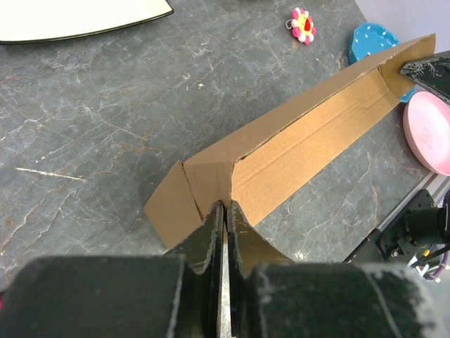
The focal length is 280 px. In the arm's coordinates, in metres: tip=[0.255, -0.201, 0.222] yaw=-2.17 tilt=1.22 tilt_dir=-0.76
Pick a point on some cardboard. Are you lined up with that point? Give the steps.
Cardboard: at (263, 162)
Where the gripper would land if lowered straight down: (159, 234)
Error right in the picture ≈ 0.051 m
Error up in the picture ≈ 0.044 m
Picture right, in the arm's axes = (cos(yaw), sin(yaw)) = (cos(-2.17), sin(-2.17)) = (-0.564, -0.826)
Picture up, in the arm's axes = (-sin(yaw), cos(yaw)) = (0.826, -0.564)
Move = error right × picture right + error up × picture up = 0.051 × (-0.564, -0.826) + 0.044 × (0.826, -0.564) = (0.008, -0.067) m
Goal = tip + move = (0.255, -0.201) + (0.008, -0.067) = (0.263, -0.268) m
Distance to move = √(0.008² + (-0.067)²) = 0.067 m
Lined up (within 0.02 m)? 0.067 ≥ 0.02, so no
